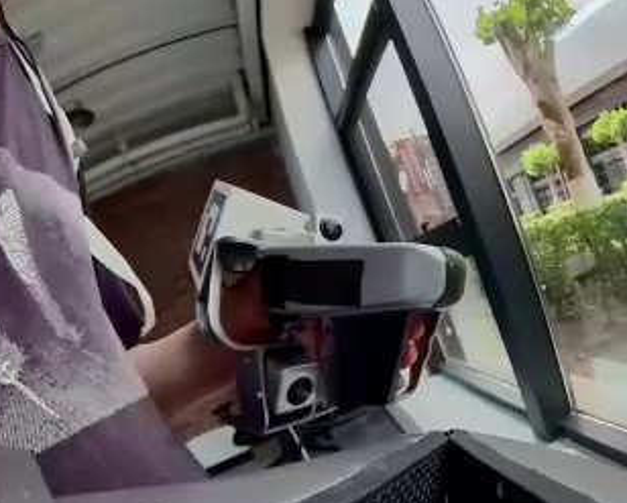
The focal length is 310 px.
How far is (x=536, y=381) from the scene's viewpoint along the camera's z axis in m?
0.570

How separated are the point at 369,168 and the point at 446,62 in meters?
0.749

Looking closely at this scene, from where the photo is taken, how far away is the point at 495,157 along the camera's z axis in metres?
0.638

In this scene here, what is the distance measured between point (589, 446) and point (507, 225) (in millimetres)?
598

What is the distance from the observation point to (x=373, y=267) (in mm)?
121

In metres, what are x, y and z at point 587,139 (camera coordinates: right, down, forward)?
(0.498, -0.241, 0.419)

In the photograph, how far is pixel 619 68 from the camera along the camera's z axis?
0.316 meters

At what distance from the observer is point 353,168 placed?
154.1 centimetres

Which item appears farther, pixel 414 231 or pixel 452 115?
pixel 414 231

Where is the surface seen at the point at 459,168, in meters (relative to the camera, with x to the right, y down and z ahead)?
(0.315, -0.199, 0.634)

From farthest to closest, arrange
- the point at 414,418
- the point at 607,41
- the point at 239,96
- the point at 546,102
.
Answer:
the point at 239,96
the point at 414,418
the point at 546,102
the point at 607,41

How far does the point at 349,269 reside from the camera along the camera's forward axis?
126 millimetres

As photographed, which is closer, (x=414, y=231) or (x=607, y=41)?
(x=607, y=41)

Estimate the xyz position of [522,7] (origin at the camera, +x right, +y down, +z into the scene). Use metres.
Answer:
(0.375, -0.542, 0.460)

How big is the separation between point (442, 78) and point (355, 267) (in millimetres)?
742

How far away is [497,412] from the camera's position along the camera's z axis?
0.791 meters

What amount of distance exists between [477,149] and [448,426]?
2.888 feet

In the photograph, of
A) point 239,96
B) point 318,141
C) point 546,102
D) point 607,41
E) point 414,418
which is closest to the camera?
point 607,41

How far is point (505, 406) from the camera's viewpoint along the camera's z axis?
78.8cm

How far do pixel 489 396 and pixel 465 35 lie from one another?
1141 millimetres

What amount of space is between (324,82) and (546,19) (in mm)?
1285

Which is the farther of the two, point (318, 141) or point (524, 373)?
point (318, 141)

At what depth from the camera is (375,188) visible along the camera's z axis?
1.407 meters
